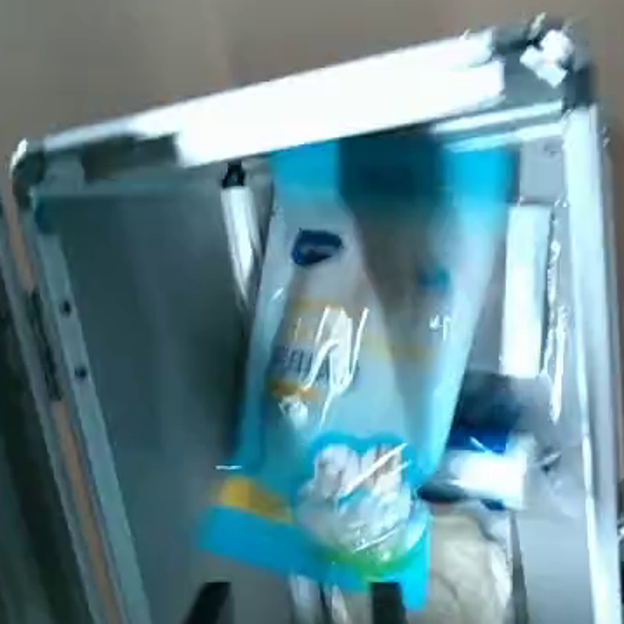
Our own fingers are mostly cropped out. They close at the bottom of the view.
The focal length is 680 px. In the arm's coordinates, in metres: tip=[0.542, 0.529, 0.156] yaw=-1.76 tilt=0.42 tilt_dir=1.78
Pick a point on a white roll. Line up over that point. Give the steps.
White roll: at (451, 593)
Going straight down, the gripper lands at: (433, 444)
Error right in the picture ≈ 0.005 m
Error up in the picture ≈ -0.073 m
Picture right, in the arm's axes = (cos(yaw), sin(yaw)) = (cos(-1.76), sin(-1.76)) = (-0.188, -0.982)
Picture up, in the arm's axes = (-sin(yaw), cos(yaw)) = (0.982, -0.188)
Move = error right × picture right + error up × picture up = 0.005 × (-0.188, -0.982) + (-0.073) × (0.982, -0.188) = (-0.073, 0.009) m
Target = tip + move = (0.542, 0.529) + (-0.073, 0.009) = (0.469, 0.538) m
Distance to move = √((-0.073)² + 0.009²) = 0.074 m
Lined up before the move (within 0.02 m)? 0.074 ≥ 0.02, so no
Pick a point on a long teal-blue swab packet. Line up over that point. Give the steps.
Long teal-blue swab packet: at (348, 376)
Going straight down, the gripper lands at: (433, 444)
Error right in the picture ≈ -0.038 m
Error up in the picture ≈ 0.021 m
Picture right, in the arm's axes = (cos(yaw), sin(yaw)) = (cos(-1.76), sin(-1.76)) = (-0.188, -0.982)
Picture up, in the arm's axes = (-sin(yaw), cos(yaw)) = (0.982, -0.188)
Move = error right × picture right + error up × picture up = -0.038 × (-0.188, -0.982) + 0.021 × (0.982, -0.188) = (0.028, 0.033) m
Target = tip + move = (0.542, 0.529) + (0.028, 0.033) = (0.570, 0.562) m
Distance to move = √(0.028² + 0.033²) = 0.043 m
Lined up before the move (within 0.02 m)? 0.043 ≥ 0.02, so no
